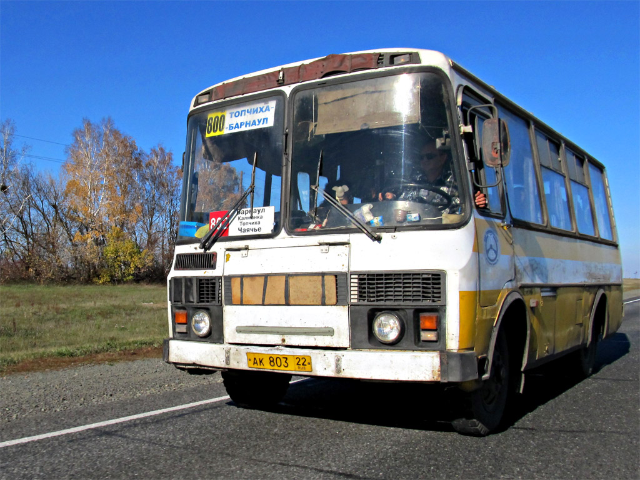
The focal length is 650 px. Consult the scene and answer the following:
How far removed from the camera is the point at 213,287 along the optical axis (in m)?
5.67

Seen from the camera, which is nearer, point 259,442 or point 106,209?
point 259,442

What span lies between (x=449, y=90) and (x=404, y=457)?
9.24 ft

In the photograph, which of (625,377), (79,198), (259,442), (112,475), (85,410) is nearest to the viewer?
(112,475)

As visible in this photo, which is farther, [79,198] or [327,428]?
[79,198]

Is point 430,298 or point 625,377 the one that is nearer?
point 430,298

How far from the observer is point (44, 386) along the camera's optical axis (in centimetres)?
799

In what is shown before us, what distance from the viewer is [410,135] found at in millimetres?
5094

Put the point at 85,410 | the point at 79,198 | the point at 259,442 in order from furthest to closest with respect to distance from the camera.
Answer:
1. the point at 79,198
2. the point at 85,410
3. the point at 259,442

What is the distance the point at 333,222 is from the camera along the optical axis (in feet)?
17.2

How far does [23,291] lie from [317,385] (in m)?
33.7

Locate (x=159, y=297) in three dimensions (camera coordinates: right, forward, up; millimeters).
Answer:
(-8556, 34469, -3074)

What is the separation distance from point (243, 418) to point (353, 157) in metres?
2.65

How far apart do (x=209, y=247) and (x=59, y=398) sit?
299 cm

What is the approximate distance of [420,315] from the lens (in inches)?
189

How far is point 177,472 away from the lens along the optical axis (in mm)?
4363

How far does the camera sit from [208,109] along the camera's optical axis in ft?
20.4

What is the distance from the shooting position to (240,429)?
18.4 feet

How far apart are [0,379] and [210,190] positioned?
15.6 ft

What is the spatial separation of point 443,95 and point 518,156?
1.87 m

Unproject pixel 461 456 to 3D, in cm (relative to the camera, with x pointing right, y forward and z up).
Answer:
(104, 479, -160)

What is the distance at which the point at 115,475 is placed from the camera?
432 centimetres

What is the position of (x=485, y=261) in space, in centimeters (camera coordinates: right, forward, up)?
(131, 513, -17)
